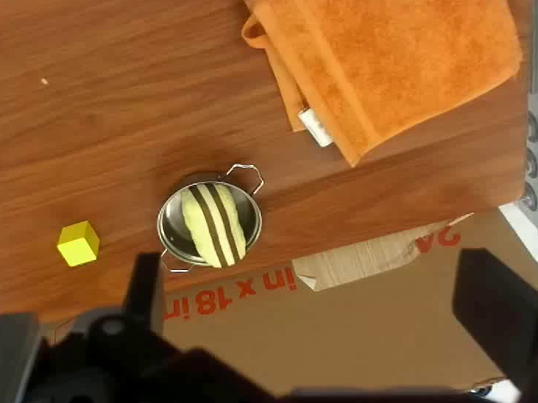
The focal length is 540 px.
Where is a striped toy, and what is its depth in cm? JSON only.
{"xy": [213, 223], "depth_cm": 48.6}
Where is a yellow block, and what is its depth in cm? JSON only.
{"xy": [79, 243], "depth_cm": 52.9}
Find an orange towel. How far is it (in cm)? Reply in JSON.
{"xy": [399, 36], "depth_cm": 42.9}
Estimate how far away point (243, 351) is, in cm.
55.7
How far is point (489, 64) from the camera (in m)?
0.443
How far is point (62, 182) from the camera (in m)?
0.521
